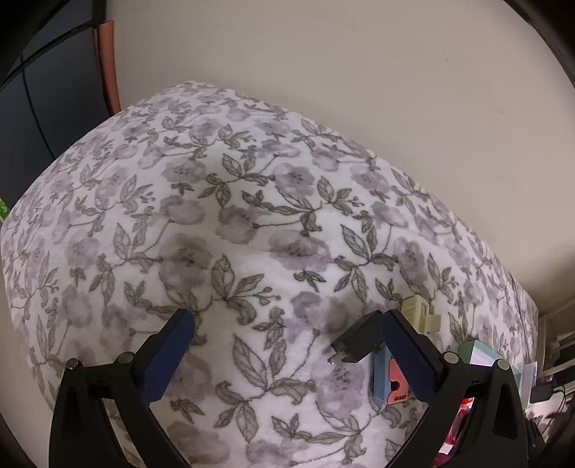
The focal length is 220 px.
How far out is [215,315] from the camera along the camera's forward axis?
0.674 feet

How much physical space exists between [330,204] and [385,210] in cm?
9.5

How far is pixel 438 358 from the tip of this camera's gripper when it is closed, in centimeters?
9.1

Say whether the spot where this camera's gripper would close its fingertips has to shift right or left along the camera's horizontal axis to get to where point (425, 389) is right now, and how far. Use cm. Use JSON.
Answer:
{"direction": "right", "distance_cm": 5.4}

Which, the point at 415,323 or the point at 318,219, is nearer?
the point at 415,323

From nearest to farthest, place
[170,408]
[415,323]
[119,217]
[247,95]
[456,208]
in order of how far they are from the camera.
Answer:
[170,408] → [415,323] → [119,217] → [456,208] → [247,95]

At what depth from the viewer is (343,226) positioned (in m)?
0.287

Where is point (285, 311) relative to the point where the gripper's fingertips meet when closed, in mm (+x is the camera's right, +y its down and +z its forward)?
(-1, 31, 89)

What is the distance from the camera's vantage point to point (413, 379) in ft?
0.229

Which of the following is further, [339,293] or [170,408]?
[339,293]

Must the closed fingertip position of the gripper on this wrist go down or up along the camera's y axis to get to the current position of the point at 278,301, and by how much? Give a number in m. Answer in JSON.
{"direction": "down", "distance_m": 0.021}

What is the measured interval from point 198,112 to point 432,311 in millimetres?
558

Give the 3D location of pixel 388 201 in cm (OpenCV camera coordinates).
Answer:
(16.7, -7.5, 33.0)

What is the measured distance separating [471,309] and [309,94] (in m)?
0.514

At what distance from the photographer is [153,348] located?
0.072 metres

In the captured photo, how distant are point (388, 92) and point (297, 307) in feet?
1.314

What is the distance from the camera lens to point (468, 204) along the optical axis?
33.9 cm

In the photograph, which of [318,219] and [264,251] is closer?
[264,251]

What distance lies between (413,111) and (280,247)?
0.351m

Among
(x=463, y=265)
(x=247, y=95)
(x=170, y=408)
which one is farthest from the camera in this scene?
(x=247, y=95)

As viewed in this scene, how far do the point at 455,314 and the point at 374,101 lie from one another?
1.304 ft

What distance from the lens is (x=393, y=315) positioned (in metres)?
0.100

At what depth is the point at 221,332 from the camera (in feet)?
0.652

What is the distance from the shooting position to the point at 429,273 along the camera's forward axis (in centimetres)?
27.6

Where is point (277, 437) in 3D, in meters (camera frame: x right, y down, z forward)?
(-0.009, 0.183, 0.154)

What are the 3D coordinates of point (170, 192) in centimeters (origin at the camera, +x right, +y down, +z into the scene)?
(-16.0, -7.5, 26.7)

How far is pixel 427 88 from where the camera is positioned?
0.255 metres
